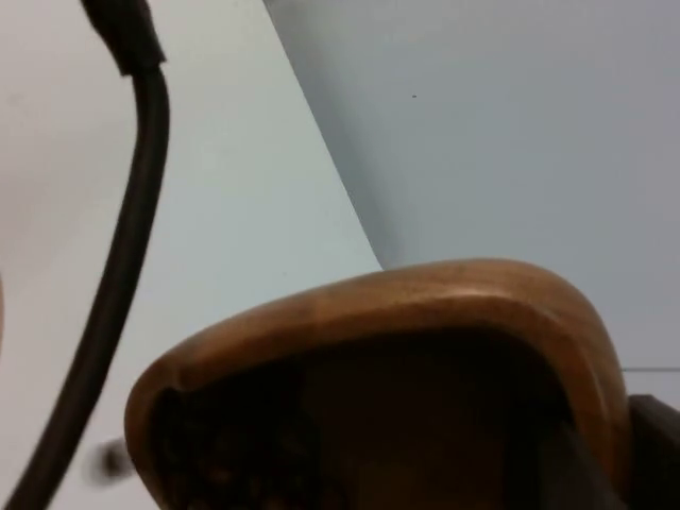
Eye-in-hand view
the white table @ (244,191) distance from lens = 46.9cm.
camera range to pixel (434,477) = 13.8cm.
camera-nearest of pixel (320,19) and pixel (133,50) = Pixel (133,50).
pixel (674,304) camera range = 50.4cm.
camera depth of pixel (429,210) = 56.9cm.
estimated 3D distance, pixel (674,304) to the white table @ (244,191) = 33.9cm.
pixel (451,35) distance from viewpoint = 46.9cm.
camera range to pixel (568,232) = 51.2cm.
